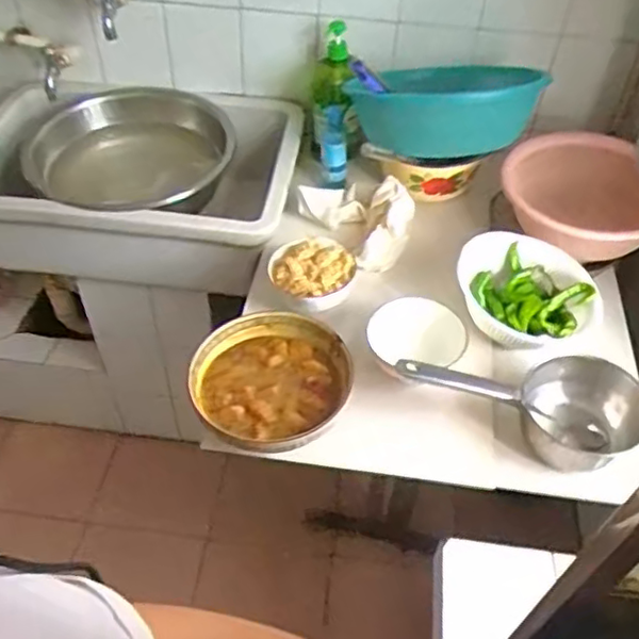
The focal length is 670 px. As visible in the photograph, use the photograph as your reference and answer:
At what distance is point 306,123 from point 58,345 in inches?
30.44

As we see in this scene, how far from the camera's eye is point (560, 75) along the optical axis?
4.089 ft

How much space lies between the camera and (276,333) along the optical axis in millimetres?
972

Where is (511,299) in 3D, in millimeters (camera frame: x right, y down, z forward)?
(291, -30, 1017)

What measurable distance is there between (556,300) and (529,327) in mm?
64

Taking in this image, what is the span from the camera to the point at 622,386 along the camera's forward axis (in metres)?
0.858

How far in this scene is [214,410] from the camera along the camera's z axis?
898 millimetres

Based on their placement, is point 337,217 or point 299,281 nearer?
point 299,281

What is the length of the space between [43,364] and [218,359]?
751mm

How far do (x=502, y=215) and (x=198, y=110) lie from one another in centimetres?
62.6

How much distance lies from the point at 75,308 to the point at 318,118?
2.538ft

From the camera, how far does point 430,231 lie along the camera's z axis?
121.6 centimetres

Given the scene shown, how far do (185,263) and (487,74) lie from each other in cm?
61.2

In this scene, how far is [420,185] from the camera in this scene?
116.9cm

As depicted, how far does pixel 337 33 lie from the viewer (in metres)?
1.169

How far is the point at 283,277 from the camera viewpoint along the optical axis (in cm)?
102.0

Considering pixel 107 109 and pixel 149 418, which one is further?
pixel 149 418

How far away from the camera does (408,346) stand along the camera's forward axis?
0.907 metres

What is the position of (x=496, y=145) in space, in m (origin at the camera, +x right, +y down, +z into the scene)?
(0.281, -0.276, 1.066)

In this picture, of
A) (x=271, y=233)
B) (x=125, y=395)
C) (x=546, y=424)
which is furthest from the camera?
(x=125, y=395)

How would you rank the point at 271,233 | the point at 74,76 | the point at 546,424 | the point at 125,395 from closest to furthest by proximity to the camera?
the point at 546,424, the point at 271,233, the point at 74,76, the point at 125,395

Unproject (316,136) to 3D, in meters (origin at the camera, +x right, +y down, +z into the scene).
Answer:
(-0.005, -0.332, 1.223)

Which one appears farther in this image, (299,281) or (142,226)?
(142,226)
